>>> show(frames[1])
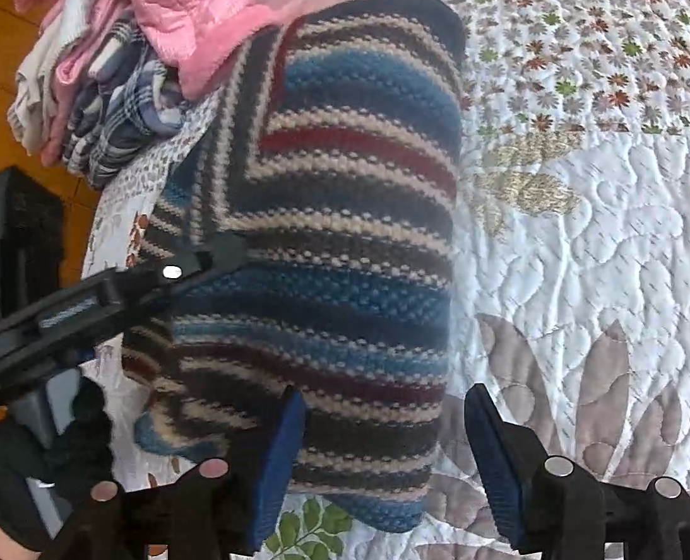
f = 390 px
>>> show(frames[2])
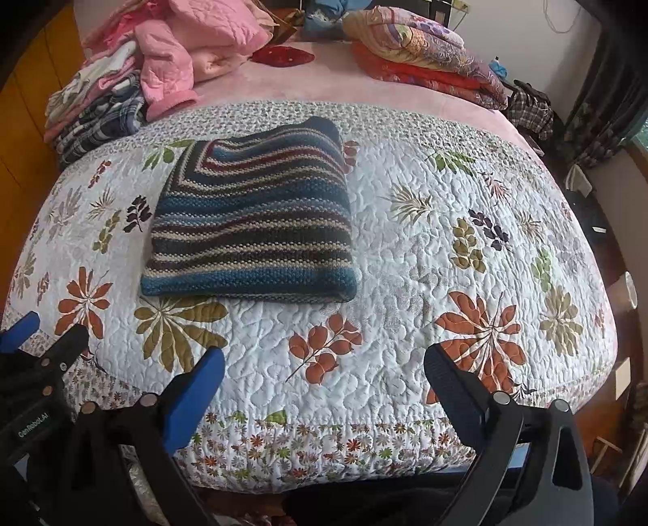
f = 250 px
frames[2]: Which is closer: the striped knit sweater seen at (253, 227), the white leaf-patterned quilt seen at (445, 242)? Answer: the striped knit sweater
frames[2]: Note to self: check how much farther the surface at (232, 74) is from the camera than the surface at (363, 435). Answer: 40.5 cm
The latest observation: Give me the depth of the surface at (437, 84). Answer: 57.3 cm
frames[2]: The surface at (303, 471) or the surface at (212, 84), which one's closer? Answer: the surface at (303, 471)
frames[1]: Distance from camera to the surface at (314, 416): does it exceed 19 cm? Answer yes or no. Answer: no
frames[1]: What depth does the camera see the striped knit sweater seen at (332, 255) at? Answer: 15.0 cm
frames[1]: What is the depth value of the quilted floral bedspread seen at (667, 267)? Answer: 12.9 cm
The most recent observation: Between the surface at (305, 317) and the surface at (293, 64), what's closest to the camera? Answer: the surface at (305, 317)
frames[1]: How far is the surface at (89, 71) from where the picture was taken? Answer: 39.4 cm
